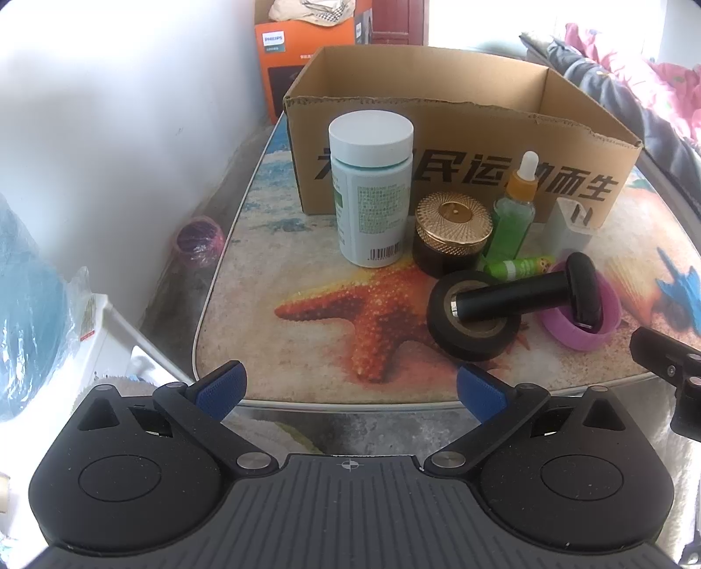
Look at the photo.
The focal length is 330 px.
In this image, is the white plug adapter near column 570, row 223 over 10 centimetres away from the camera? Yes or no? Yes.
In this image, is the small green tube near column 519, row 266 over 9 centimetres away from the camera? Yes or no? Yes.
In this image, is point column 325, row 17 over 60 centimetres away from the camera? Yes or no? Yes.
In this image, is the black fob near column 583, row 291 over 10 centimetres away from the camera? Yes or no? Yes.
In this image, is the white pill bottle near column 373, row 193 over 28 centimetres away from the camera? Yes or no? No.
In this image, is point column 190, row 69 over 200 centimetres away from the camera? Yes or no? No.
